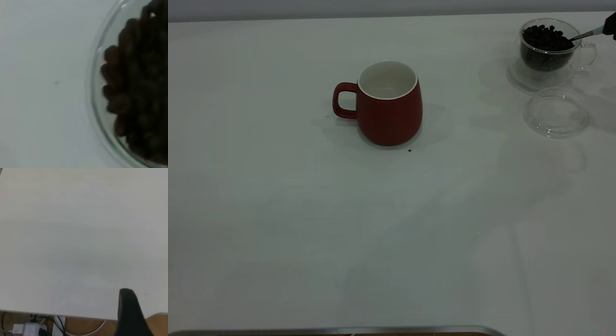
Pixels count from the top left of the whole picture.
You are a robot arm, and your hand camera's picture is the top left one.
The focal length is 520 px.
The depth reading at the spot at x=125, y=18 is 9.1 in.
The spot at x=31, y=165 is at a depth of 12.9 in.
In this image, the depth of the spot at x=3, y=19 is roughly 14.5 in.
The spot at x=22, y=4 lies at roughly 14.2 in from the camera.
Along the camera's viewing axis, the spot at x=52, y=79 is 13.1 in out.
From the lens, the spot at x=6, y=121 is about 13.6 in away.
